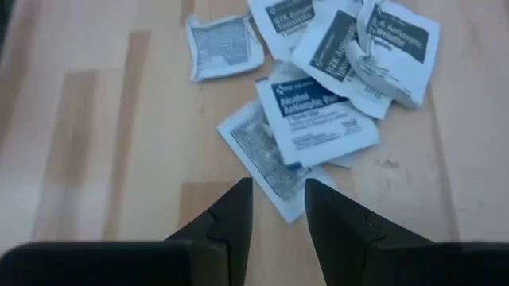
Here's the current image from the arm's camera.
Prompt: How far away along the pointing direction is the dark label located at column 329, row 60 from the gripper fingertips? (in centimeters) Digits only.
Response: 4.2

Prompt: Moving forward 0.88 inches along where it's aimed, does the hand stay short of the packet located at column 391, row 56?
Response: Yes

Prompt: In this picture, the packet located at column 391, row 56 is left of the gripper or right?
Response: right

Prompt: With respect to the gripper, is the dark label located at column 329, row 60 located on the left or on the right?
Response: right

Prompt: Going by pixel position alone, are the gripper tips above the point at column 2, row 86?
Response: No

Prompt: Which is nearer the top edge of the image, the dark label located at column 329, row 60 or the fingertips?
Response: The dark label located at column 329, row 60

